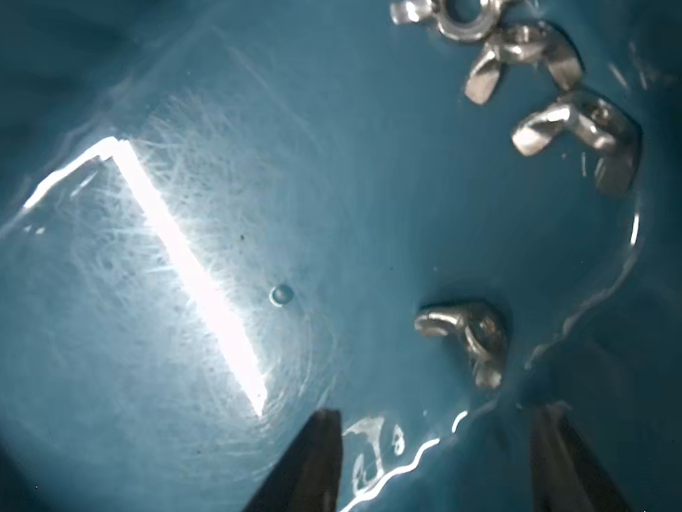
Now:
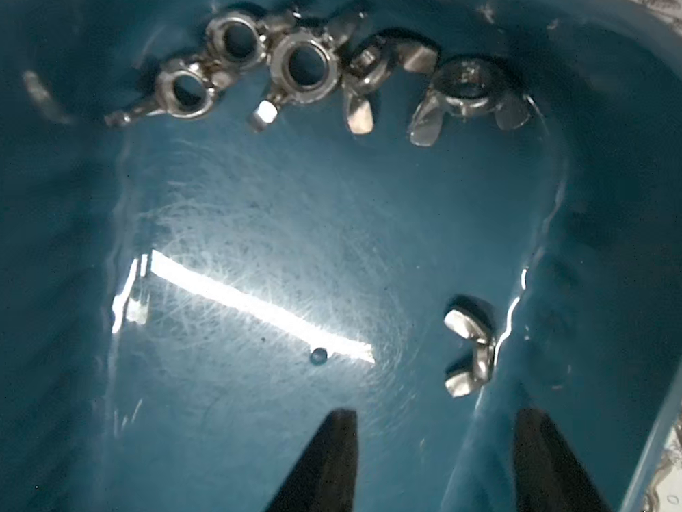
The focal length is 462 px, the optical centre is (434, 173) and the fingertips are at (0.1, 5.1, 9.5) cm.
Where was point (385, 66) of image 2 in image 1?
[539, 49]
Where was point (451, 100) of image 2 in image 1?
[585, 122]
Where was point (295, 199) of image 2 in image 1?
[366, 118]
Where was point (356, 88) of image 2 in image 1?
[501, 51]
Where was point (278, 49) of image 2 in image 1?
out of view
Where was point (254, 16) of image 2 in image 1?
out of view
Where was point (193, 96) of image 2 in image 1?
out of view
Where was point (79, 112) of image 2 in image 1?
out of view
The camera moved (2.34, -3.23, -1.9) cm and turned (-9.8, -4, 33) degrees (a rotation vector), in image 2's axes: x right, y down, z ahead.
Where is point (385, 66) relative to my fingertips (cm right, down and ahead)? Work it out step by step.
Same point in image 1: (539, 49)
Lens distortion: small
With the camera's turn undone = (539, 49) rotated by (9.8, 4, -33) degrees = (465, -90)
Shift in y = -90 - 66 = -156 px
Pixels from centre = -90 - 173 = -263 px
Depth = (focal length · move down - pixels from centre · move ahead) / shift = (462 · (-3.23) - (-263) · (-1.9)) / (-156) = (-1492.26 - 499.7) / (-156) = -1991.96 / (-156) = 12.8 cm
Right of the camera ≈ -1.4 cm
Down from the camera ≈ -2.8 cm
From the fingertips = (right, down, depth) - fingertips = (-1.4, -2.8, 12.8) - (0.1, 5.1, 9.5) = (-1.5, -7.9, 3.3) cm
Between the fingers? no
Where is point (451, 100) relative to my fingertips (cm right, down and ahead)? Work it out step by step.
Same point in image 1: (585, 122)
Lens distortion: small
With the camera's turn undone = (585, 122) rotated by (9.8, 4, -33) degrees = (549, -49)
Shift in y = -49 - 100 = -149 px
Pixels from centre = -49 - 173 = -222 px
Depth = (focal length · move down - pixels from centre · move ahead) / shift = (462 · (-3.23) - (-222) · (-1.9)) / (-149) = (-1492.26 - 421.8) / (-149) = -1914.06 / (-149) = 12.8 cm
Right of the camera = (x - centre x) · depth / focal length = (451 - 434) · 12.8 / 462 = 0.5 cm
Down from the camera = (y - centre y) · depth / focal length = (100 - 173) · 12.8 / 462 = -2.0 cm
From the fingertips = (right, down, depth) - fingertips = (0.5, -2.0, 12.8) - (0.1, 5.1, 9.5) = (0.4, -7.1, 3.3) cm
Between the fingers? no
